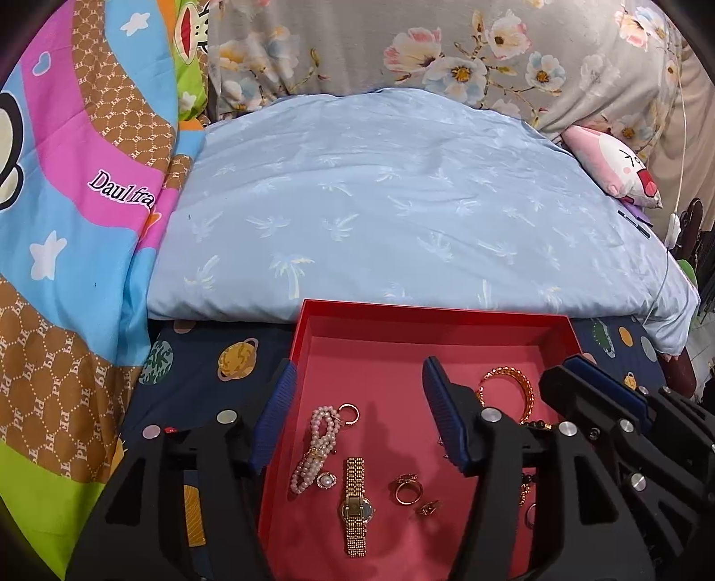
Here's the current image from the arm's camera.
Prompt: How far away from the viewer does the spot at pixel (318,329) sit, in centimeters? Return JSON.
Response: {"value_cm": 22.5}

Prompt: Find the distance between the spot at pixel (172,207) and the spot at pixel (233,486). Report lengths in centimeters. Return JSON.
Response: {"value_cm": 35.7}

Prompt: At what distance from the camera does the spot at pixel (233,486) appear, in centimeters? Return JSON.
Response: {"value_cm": 4.7}

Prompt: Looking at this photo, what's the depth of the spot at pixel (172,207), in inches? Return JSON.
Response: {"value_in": 11.4}

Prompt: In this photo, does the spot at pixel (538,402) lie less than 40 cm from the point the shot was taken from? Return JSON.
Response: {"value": true}

